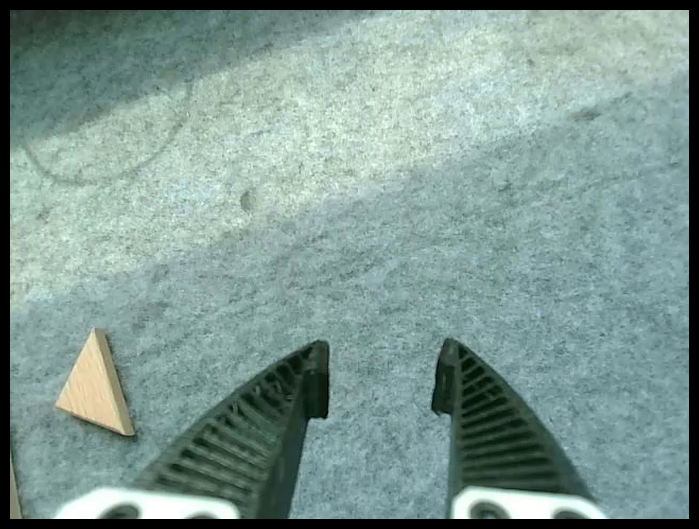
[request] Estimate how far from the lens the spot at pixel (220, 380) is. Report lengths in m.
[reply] 0.194
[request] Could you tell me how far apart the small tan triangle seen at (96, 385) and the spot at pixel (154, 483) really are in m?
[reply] 0.132
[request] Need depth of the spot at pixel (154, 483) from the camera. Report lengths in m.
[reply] 0.080
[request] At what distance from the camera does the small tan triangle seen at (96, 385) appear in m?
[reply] 0.191
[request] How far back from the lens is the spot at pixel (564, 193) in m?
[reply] 0.206
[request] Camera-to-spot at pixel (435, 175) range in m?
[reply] 0.216
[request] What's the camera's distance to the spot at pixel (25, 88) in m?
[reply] 0.263
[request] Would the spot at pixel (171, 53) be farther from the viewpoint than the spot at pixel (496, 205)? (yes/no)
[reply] Yes
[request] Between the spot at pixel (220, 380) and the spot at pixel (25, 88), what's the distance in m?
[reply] 0.205
